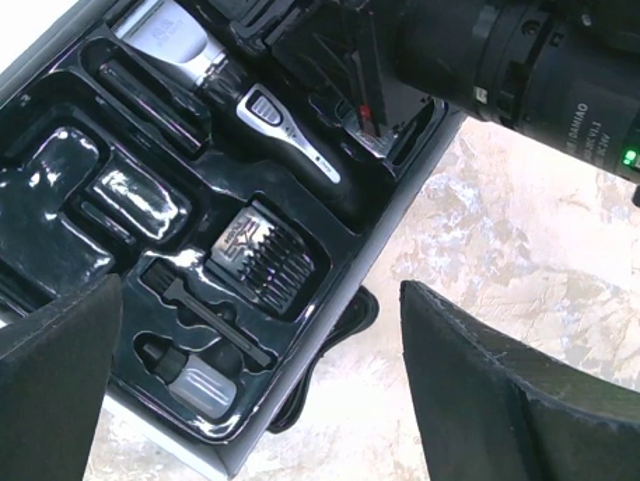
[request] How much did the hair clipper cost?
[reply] Can't tell from the photo.
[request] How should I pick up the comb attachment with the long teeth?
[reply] Grip it gently by its solid base or sides so the teeth don't bend or snap.
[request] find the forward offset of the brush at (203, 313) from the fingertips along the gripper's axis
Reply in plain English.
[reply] Looks like 2.5 inches.
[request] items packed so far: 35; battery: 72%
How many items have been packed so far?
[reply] 35 items
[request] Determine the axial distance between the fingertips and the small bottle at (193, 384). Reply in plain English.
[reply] 1.3 inches.
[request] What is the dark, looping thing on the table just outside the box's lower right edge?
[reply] It looks like a coiled black cable.
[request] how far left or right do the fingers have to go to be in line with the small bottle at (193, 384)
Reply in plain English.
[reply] Maybe 1.6 inches left.
